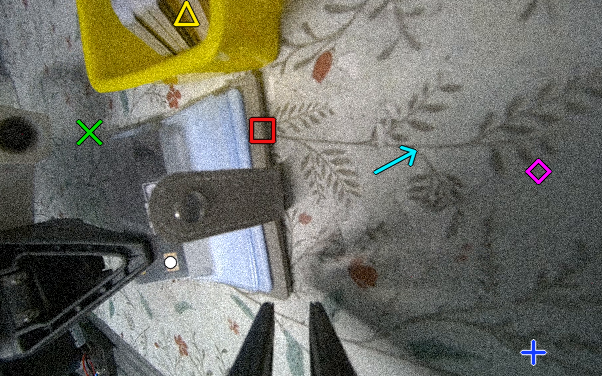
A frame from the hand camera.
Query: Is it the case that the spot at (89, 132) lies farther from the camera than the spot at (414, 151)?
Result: yes
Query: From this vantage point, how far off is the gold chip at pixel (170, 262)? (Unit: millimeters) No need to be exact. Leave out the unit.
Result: 136
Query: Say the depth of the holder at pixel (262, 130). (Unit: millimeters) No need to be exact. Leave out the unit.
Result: 101
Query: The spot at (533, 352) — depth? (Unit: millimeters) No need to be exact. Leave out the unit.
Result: 71
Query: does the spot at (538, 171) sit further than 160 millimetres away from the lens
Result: no
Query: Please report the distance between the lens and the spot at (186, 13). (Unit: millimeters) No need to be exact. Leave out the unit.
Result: 80
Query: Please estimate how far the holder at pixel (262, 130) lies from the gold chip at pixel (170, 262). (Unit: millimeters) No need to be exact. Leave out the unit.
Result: 99
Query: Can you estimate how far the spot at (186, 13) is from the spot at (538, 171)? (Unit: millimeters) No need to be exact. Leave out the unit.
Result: 122
